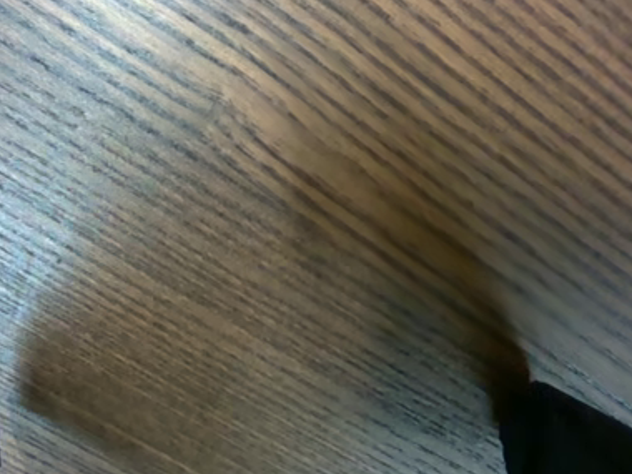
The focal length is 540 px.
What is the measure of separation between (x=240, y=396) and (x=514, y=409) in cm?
5.1

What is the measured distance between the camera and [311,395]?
0.103 m

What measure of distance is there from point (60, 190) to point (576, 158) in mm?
87

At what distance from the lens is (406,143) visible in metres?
0.091

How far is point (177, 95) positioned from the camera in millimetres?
87

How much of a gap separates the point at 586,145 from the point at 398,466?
0.068 metres

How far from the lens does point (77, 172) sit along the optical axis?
89 millimetres

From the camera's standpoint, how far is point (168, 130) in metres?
0.088

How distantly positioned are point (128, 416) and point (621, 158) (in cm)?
9.9

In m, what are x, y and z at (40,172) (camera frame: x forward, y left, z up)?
(0.089, 0.048, 0.011)

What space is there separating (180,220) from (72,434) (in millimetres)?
50

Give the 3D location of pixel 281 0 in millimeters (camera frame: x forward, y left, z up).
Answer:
(84, 6, 37)

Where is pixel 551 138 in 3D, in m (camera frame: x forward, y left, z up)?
(0.092, -0.038, 0.016)

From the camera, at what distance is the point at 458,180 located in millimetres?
93

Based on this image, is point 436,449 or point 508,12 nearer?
point 508,12

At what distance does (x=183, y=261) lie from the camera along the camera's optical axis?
95 millimetres

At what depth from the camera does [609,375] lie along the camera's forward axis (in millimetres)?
104

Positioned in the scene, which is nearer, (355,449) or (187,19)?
(187,19)

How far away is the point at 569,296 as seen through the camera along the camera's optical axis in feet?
0.325
